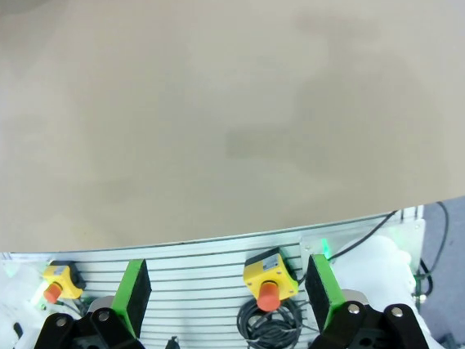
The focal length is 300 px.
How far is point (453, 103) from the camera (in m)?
0.254
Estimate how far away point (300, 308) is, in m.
0.565
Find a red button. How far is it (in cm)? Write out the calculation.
Location: (268, 302)
Edge pixels: (258, 297), (279, 297)
Apparent span = 279 − 258 = 21 px
Real span ≈ 3.3 cm
Distance = focal length × real span ÷ apparent span = 300 × 3.3 ÷ 21 = 47.1 cm
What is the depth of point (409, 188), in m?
0.304
